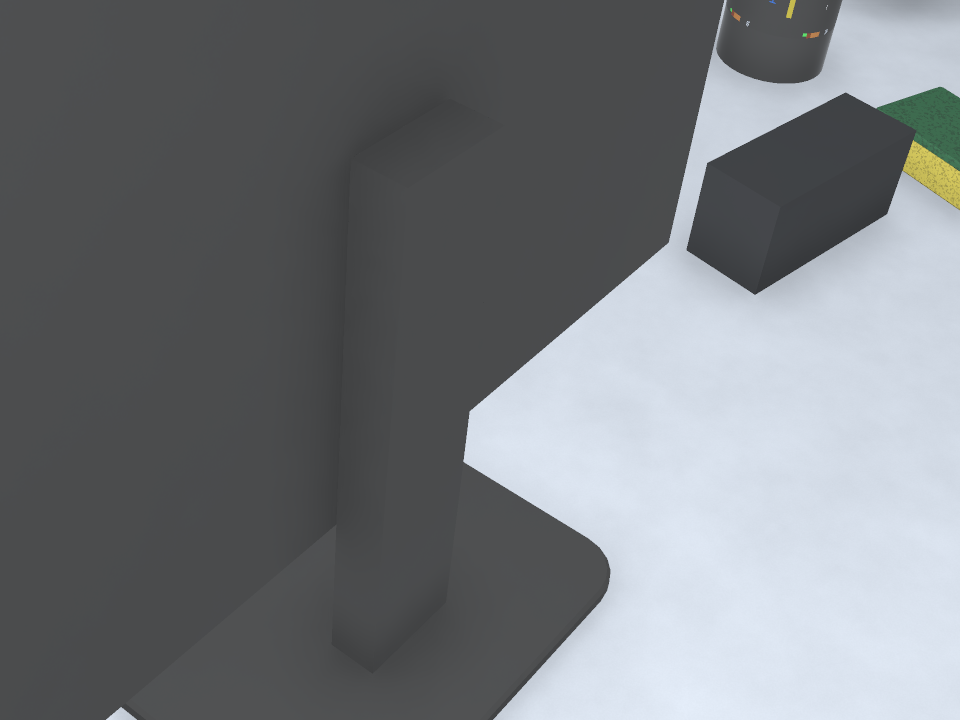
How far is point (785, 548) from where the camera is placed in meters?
0.736

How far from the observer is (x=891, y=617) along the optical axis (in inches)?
27.86

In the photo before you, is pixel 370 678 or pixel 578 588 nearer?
pixel 370 678

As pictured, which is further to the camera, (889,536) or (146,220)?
(889,536)

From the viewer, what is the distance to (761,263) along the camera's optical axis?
2.896ft

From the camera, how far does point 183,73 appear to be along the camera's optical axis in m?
0.387

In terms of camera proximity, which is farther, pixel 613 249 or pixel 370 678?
pixel 613 249

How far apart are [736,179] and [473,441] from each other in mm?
247

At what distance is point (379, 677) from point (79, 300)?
30.1cm

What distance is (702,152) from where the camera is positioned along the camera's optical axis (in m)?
1.020

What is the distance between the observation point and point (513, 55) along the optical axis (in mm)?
534

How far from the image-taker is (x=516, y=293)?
25.18 inches

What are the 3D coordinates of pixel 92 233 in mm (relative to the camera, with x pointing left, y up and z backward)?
(108, 35, -387)

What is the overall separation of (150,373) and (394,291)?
3.77 inches

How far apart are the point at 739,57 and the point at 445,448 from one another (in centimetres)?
62.9

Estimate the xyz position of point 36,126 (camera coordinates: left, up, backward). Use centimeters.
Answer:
(11.2, 5.9, -35.1)

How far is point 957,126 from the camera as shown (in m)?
1.017
